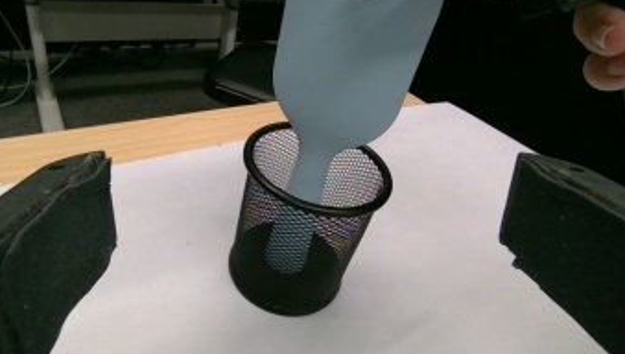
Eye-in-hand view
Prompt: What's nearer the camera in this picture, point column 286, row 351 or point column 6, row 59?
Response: That's point column 286, row 351.

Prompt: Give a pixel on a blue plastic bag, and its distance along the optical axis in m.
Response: I can't answer that: there isn't a blue plastic bag in the photo.

